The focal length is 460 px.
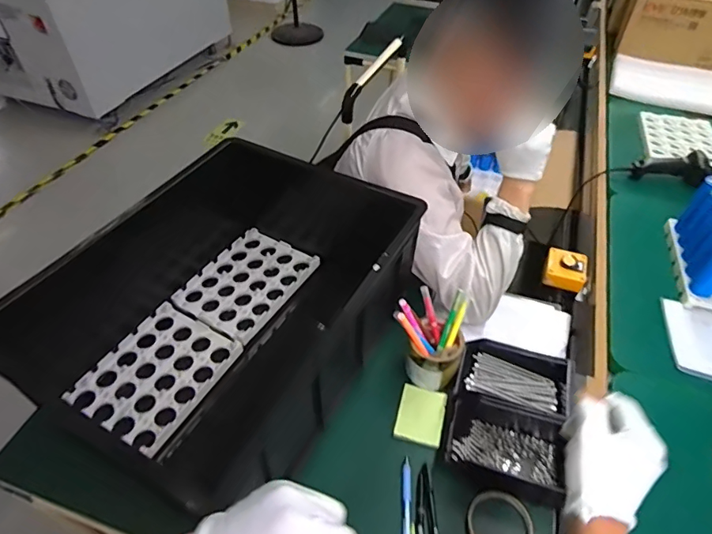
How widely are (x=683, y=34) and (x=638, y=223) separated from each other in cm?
87.7

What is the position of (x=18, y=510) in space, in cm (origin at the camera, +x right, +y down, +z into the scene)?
(-117.5, 84.9, 160.7)

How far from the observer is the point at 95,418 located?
2.385 ft

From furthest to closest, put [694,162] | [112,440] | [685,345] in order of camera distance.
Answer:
[694,162] → [685,345] → [112,440]

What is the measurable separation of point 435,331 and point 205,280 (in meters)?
0.47

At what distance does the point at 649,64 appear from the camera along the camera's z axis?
1.54 meters

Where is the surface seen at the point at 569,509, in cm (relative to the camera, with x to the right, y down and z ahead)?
(18.2, 20.8, 39.4)

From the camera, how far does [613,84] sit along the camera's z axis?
4.751ft

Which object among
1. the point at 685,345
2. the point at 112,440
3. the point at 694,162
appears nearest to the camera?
the point at 112,440

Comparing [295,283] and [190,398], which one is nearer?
[190,398]

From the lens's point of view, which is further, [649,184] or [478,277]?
[649,184]

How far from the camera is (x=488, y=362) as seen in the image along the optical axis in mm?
776

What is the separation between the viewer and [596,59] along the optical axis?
1764 millimetres

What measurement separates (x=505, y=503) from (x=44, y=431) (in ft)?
2.32

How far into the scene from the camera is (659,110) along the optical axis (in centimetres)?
137.2

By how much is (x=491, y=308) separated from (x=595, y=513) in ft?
1.55

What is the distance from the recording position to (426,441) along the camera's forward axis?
711 mm

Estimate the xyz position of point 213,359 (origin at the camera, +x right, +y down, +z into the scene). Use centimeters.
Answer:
(-24.7, 16.0, 80.1)

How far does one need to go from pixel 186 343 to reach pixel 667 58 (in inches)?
68.89

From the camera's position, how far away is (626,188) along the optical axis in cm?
114.7

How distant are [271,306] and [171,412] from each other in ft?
0.83

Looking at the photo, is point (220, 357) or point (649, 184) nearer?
point (220, 357)

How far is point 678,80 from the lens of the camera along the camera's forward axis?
145.9 cm
